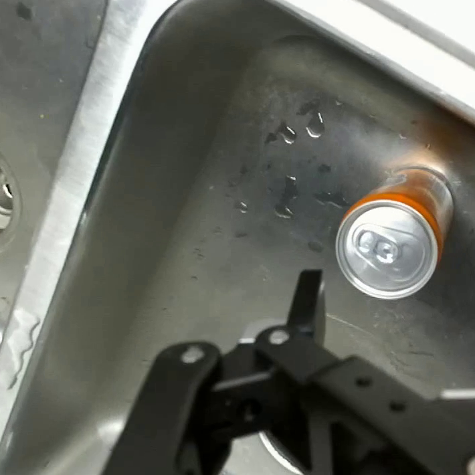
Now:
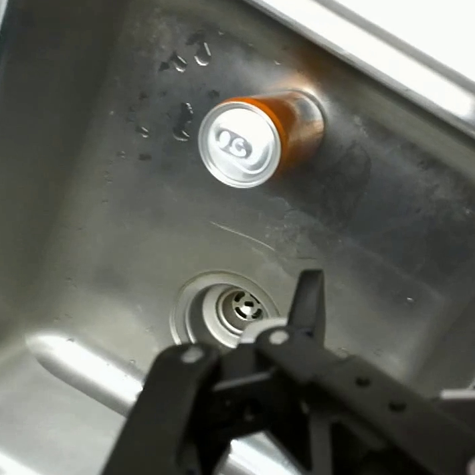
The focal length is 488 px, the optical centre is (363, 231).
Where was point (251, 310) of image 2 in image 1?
hidden
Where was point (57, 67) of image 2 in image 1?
[167, 147]
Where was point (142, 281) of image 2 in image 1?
hidden
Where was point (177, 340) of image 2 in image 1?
hidden
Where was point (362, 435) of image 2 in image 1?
on the gripper
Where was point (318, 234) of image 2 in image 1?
[435, 327]
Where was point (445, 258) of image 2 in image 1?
out of view
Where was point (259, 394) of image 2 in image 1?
on the gripper
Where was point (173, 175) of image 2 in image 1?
[272, 254]
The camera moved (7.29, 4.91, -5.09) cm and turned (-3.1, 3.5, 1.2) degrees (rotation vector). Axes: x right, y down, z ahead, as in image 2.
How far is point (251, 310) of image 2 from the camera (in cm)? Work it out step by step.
Same point in image 1: hidden, so can't triangulate
Depth by eye: about 49.6 cm
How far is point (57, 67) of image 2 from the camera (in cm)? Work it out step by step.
Same point in image 1: (167, 147)
Lens distortion: small
With the camera's turn undone = (167, 147) rotated by (3.1, -3.5, -1.2) degrees = (127, 121)
Parallax in x = 127 - 57 = 70 px
Pixels from centre = 127 - 363 = -236 px
Depth = (focal length * move right - pixels from centre * move ahead) / parallax = (488 * 7.29 - (-236) * (-5.09)) / 70 = (3557.52 - 1201.24) / 70 = 2356.28 / 70 = 33.7 cm
